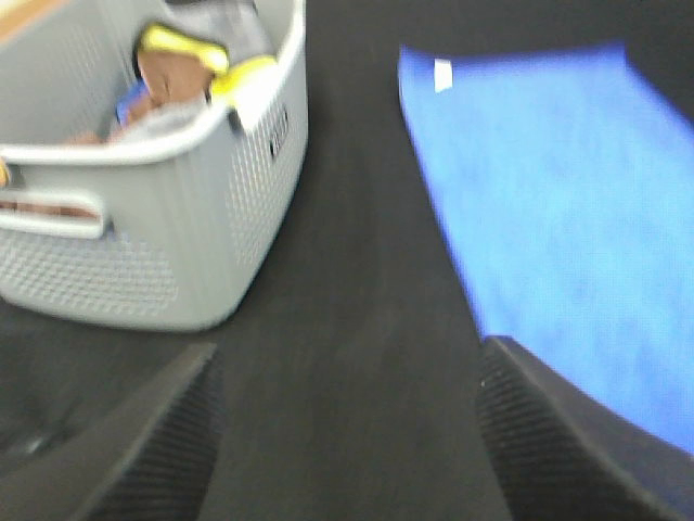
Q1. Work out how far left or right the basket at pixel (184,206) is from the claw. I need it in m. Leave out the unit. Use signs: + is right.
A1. -0.103

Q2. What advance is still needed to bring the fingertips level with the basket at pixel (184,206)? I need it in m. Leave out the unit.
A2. 0.242

